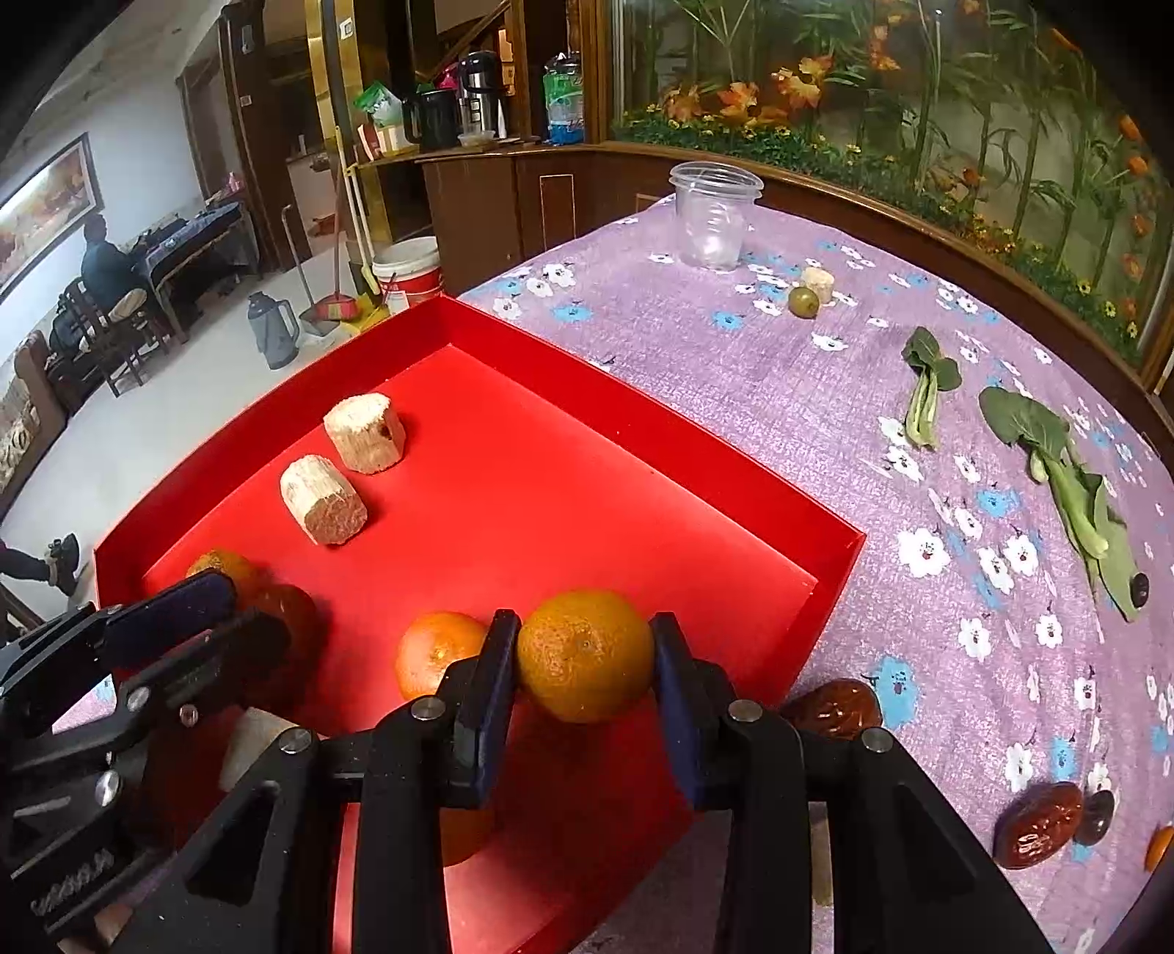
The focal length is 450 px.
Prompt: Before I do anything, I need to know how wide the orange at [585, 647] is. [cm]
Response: Something like 3 centimetres.

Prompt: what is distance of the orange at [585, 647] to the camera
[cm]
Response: It's 10 centimetres away.

